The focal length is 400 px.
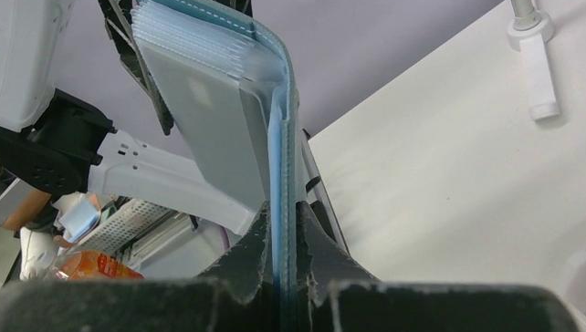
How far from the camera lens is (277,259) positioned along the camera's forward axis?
0.297ft

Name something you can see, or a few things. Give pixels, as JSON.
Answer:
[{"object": "pale grey card", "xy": [211, 118]}]

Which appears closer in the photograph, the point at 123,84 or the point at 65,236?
the point at 123,84

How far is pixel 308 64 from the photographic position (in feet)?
2.400

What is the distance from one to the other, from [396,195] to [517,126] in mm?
179

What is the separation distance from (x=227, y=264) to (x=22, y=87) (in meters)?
0.355

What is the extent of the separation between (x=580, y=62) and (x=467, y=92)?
0.141m

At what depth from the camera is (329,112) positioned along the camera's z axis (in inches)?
31.66

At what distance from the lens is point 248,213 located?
0.460m

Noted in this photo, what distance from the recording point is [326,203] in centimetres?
63.4

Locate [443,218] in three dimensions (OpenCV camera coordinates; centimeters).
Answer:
(18.8, 6.6, 49.5)

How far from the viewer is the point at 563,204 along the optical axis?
1.372ft

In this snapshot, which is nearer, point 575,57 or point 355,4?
point 575,57

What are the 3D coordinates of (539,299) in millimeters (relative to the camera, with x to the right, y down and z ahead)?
(21, 11, 33)

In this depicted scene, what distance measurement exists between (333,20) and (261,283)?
67.9cm

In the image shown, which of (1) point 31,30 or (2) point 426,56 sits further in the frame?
(2) point 426,56

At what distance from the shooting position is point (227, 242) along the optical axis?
0.734 m

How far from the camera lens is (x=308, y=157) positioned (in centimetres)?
73.8
